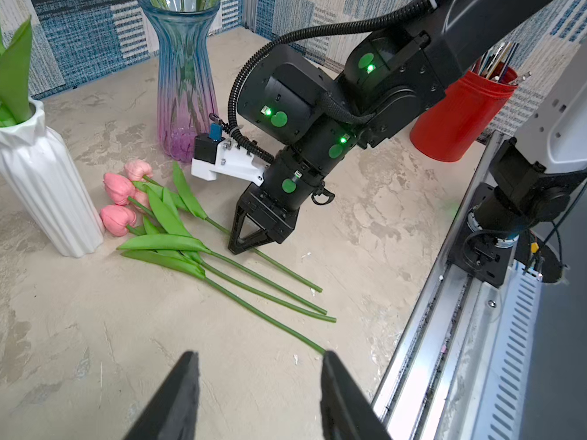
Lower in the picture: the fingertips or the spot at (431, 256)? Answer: The fingertips are lower in the picture.
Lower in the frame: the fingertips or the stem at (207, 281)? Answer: In the frame, the fingertips appear lower than the stem at (207, 281).
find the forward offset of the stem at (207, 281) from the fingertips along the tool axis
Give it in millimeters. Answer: Looks like 223 millimeters.
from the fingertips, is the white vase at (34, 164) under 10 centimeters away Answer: No.
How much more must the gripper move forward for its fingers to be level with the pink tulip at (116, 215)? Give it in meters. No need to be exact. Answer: Around 0.27 meters forward.
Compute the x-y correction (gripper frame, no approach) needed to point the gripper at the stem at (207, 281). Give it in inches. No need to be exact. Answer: The in-plane displacement from the gripper axis to the stem at (207, 281) amounts to 3 inches to the left and 6 inches down.
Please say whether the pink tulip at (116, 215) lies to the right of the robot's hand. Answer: No.
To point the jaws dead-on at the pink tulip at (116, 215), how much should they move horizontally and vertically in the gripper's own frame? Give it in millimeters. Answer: Go 189 millimeters to the left and 102 millimeters down.
